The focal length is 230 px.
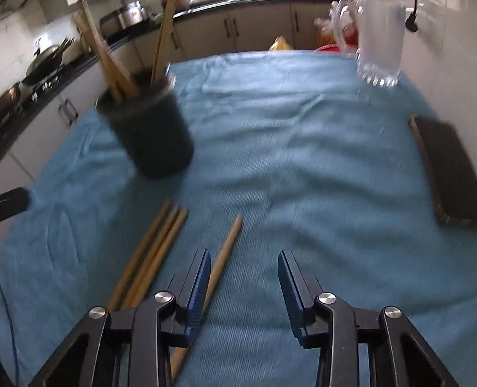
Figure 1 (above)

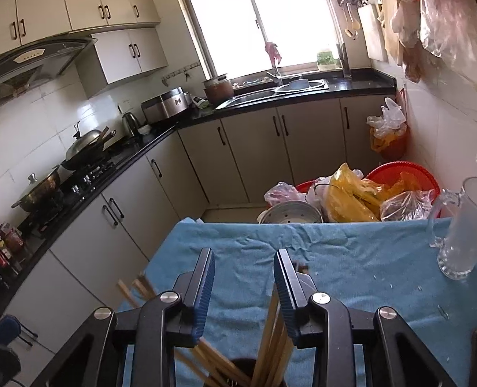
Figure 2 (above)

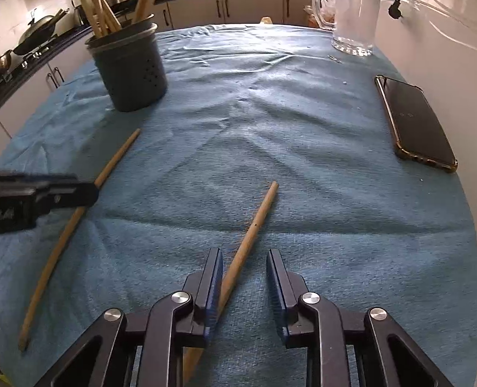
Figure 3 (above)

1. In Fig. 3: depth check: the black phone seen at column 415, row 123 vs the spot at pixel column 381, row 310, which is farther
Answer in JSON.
{"answer": "black phone seen at column 415, row 123"}
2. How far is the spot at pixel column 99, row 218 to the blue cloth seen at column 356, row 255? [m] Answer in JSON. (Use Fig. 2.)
{"answer_m": 1.067}
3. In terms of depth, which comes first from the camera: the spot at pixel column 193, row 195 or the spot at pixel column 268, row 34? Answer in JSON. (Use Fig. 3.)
{"answer": "spot at pixel column 193, row 195"}
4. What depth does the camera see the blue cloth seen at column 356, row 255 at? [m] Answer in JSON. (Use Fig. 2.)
{"answer_m": 0.343}
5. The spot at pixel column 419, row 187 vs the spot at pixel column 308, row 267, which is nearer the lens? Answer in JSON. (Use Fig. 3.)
{"answer": "spot at pixel column 308, row 267"}
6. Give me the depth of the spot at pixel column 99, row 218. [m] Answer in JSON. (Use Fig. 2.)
{"answer_m": 0.941}
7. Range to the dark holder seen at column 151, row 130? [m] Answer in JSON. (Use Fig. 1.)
{"answer_m": 0.190}
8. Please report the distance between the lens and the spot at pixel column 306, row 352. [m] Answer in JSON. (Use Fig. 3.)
{"answer_m": 0.094}
